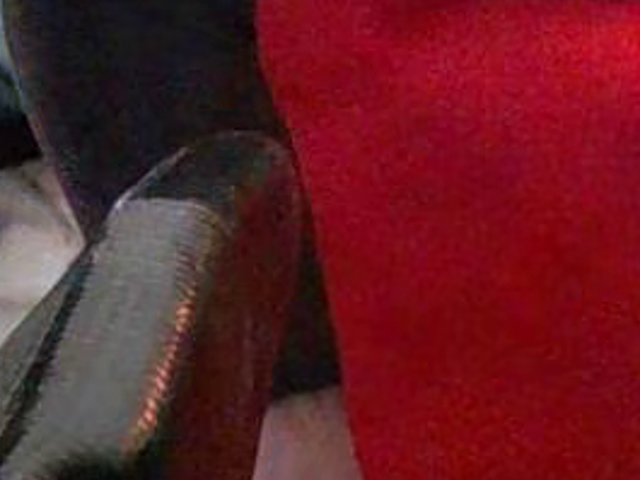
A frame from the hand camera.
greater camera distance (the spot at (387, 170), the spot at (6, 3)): The spot at (6, 3).
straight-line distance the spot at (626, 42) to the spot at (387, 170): 4.5 centimeters.
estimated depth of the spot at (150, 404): 6.4 centimeters.
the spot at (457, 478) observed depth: 16.7 centimeters.
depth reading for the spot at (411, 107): 16.1 centimeters.
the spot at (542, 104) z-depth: 14.9 centimeters.
